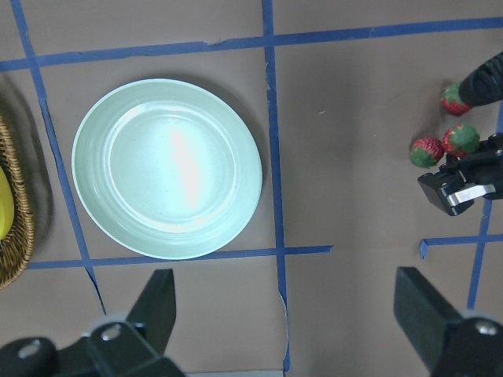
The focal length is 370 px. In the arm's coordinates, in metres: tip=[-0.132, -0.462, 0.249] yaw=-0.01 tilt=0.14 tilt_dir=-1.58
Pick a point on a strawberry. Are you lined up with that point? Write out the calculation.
Strawberry: at (427, 152)
Going straight down, the gripper lands at: (273, 144)
Error right in the image ≈ 0.153 m
Error up in the image ≈ -0.004 m
Image right, in the arm's axes = (cos(yaw), sin(yaw)) = (cos(-0.01), sin(-0.01)) = (1.000, -0.010)
Image up, in the arm's axes = (-sin(yaw), cos(yaw)) = (0.010, 1.000)
Move = error right × image right + error up × image up = 0.153 × (1.000, -0.010) + (-0.004) × (0.010, 1.000) = (0.153, -0.006) m
New position = tip + move = (-0.132, -0.462) + (0.153, -0.006) = (0.021, -0.468) m
Length of the move = √(0.153² + (-0.006)²) = 0.153 m
Lined up (within 0.02 m)? 0.153 ≥ 0.02, so no
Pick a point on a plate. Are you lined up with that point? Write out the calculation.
Plate: at (167, 168)
Going straight down, the gripper lands at: (273, 144)
Error right in the image ≈ -0.115 m
Error up in the image ≈ -0.023 m
Image right, in the arm's axes = (cos(yaw), sin(yaw)) = (cos(-0.01), sin(-0.01)) = (1.000, -0.010)
Image up, in the arm's axes = (-sin(yaw), cos(yaw)) = (0.010, 1.000)
Move = error right × image right + error up × image up = -0.115 × (1.000, -0.010) + (-0.023) × (0.010, 1.000) = (-0.115, -0.022) m
New position = tip + move = (-0.132, -0.462) + (-0.115, -0.022) = (-0.247, -0.484) m
Length of the move = √((-0.115)² + (-0.022)²) = 0.117 m
Lined up (within 0.02 m)? 0.117 ≥ 0.02, so no
